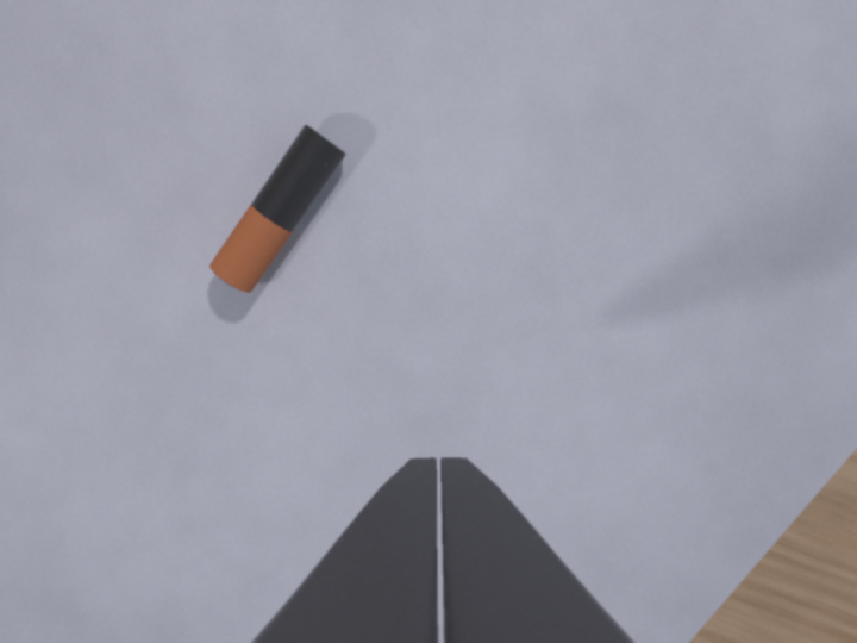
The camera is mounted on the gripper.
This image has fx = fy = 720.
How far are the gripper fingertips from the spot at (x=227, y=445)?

approx. 9.3 cm

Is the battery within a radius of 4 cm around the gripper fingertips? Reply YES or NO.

NO

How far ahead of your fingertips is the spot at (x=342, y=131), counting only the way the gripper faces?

approx. 6.5 cm

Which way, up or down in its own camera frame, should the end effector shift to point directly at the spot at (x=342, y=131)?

up

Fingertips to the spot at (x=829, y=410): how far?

approx. 13.7 cm

